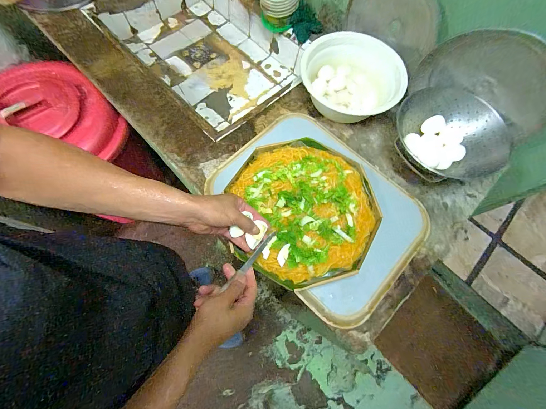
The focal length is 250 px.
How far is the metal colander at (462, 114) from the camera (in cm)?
57.6
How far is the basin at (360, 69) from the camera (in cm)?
62.2
